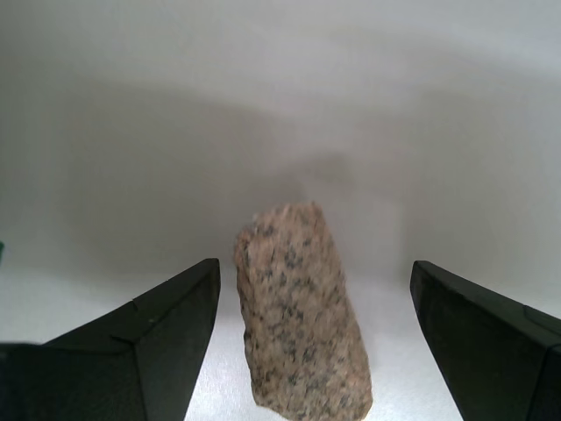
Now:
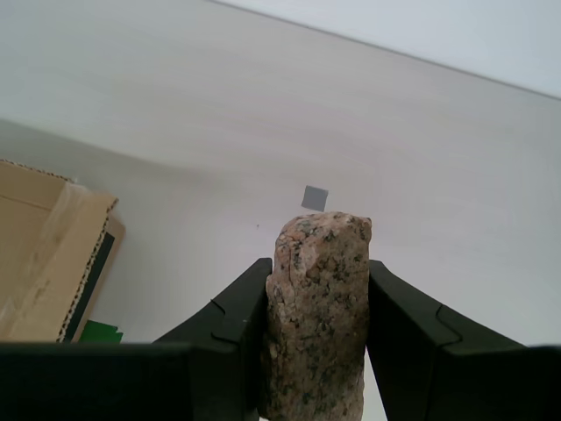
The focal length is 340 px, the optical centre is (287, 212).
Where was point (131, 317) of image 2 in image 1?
[27, 216]
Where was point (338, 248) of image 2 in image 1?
moved
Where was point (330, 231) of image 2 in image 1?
moved
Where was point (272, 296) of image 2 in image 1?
on the gripper
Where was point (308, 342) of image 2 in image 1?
moved
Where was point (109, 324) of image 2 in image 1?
out of view
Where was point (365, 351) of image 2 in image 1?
on the gripper
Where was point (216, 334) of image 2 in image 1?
on the gripper
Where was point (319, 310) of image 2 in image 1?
moved
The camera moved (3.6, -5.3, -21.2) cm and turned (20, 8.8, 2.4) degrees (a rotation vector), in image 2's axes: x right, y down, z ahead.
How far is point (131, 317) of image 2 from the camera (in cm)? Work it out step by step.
In image 1: (27, 216)
Lens distortion: small
Corrected for the turn = (27, 216) rotated by (-20, -8.8, -2.4) degrees = (-92, 367)
Shift in x = -92 − 131 = -223 px
Pixels from centre = -92 − 287 = -379 px
Depth = (focal length × move right − pixels from centre × move ahead) ÷ shift = (340 × 3.6 − (-379) × (-21.2)) ÷ (-223) = (1224 − 8034.8) ÷ (-223) = -6810.8 ÷ (-223) = 30.5 cm
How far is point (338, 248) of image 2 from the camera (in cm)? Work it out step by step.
In image 1: it moved, so can't triangulate
Depth ≈ 7.9 cm
